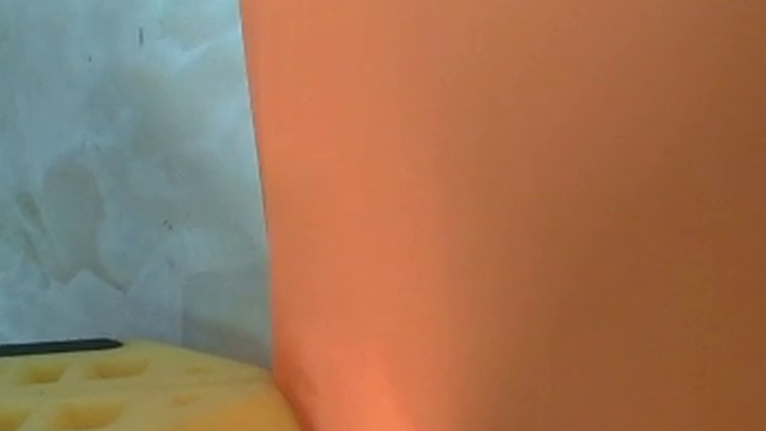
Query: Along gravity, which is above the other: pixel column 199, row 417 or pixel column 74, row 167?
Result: pixel column 199, row 417
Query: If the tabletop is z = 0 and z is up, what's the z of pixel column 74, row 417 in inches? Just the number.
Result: 1.3
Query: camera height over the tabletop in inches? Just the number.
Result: 3.3
